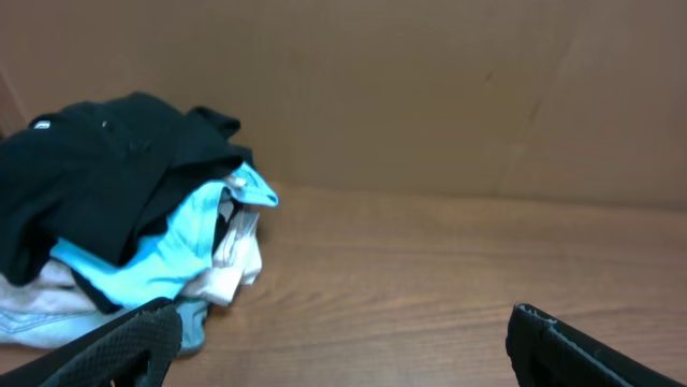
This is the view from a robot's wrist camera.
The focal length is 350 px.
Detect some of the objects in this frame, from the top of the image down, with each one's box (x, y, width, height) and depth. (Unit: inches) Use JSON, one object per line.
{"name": "black cloth garment", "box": [0, 92, 252, 194], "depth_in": 12.5}
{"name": "light blue cloth garment", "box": [230, 162, 48, 45], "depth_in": 17.3}
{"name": "light blue cloth garment", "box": [50, 181, 178, 128], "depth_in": 13.0}
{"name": "white cloth garment", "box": [181, 210, 81, 96], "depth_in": 16.9}
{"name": "white cloth garment", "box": [0, 259, 97, 55], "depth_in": 13.0}
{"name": "light blue cloth garment", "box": [175, 297, 34, 60], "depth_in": 13.7}
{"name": "light blue denim garment", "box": [0, 298, 209, 58], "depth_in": 12.5}
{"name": "light blue cloth garment", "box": [0, 309, 128, 39], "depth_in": 12.6}

